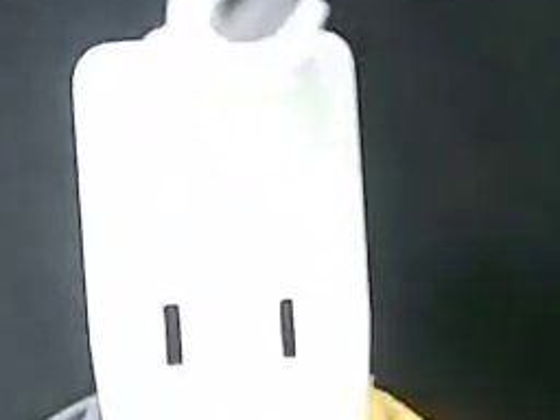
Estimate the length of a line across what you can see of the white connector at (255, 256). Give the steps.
True span ≈ 3.0 cm
Edge pixels: (86, 268), (363, 249)
Span in pixels = √((363 - 86)² + (268 - 249)²) = 278 px
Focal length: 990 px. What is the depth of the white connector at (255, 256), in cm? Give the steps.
Depth = focal length · true span / span in pixels = 990 · 3.0 / 278 = 10.7 cm
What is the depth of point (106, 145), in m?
0.106
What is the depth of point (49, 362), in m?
0.179
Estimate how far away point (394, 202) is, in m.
0.179
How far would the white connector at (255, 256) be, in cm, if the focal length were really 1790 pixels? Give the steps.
Depth = focal length · true span / span in pixels = 1790 · 3.0 / 278 = 19.3 cm
